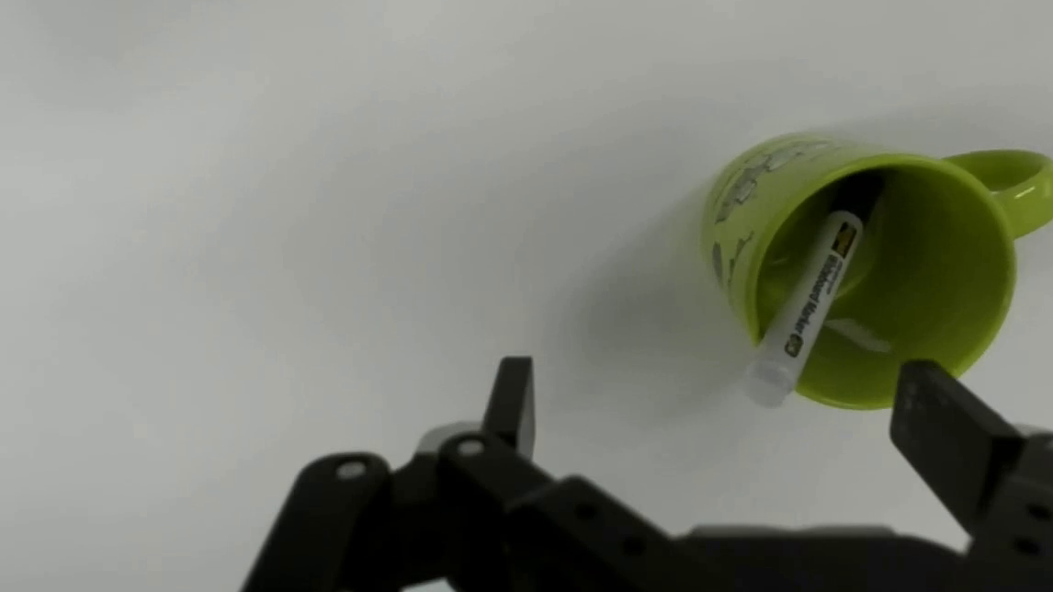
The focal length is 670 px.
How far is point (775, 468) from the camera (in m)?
0.355
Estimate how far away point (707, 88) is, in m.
0.294
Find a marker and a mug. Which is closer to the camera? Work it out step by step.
Marker: at (790, 338), depth ≈ 21.4 cm
Mug: at (924, 292), depth ≈ 25.4 cm
Comparison: 21.4 < 25.4
Closer to the camera: marker
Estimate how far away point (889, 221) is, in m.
0.276
